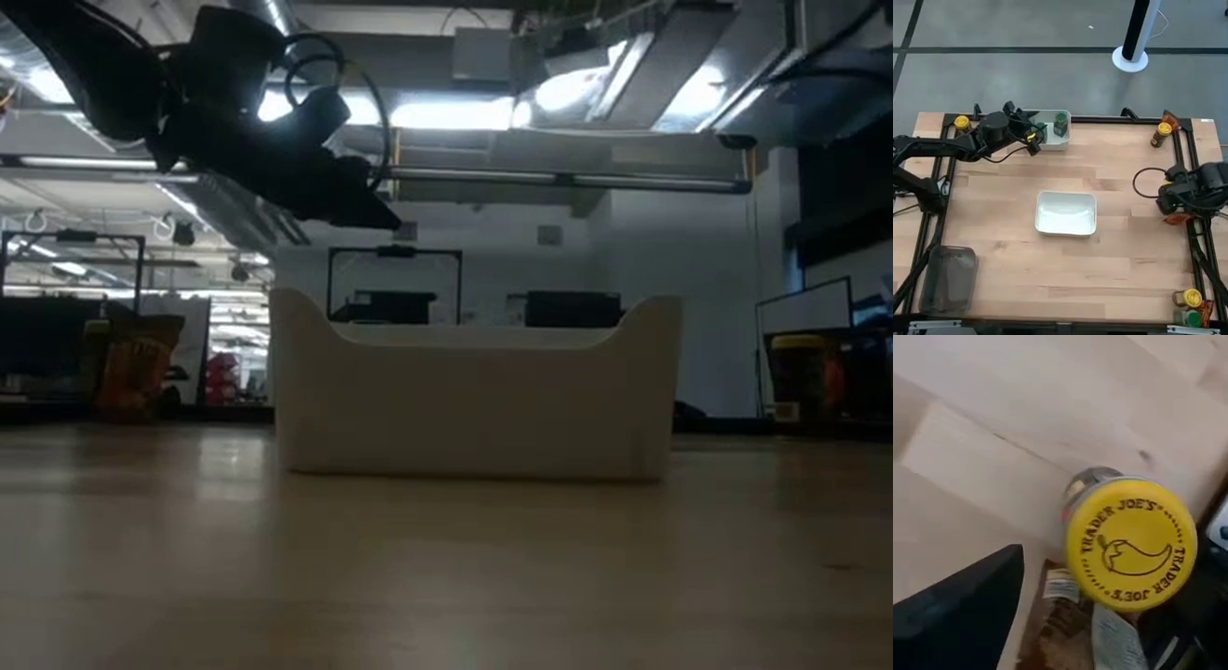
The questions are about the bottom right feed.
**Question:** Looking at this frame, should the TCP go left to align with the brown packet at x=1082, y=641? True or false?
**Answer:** True

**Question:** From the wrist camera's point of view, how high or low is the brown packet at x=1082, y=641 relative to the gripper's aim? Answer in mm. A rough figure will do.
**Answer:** About 59 millimeters down.

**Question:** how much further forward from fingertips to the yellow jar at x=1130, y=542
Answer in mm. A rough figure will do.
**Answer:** It's 15 millimeters.

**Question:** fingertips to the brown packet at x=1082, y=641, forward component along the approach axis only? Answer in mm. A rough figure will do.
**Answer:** Around 26 millimeters to go.

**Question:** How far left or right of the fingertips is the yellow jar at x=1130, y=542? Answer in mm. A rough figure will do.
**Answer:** Close to 2 millimeters left.

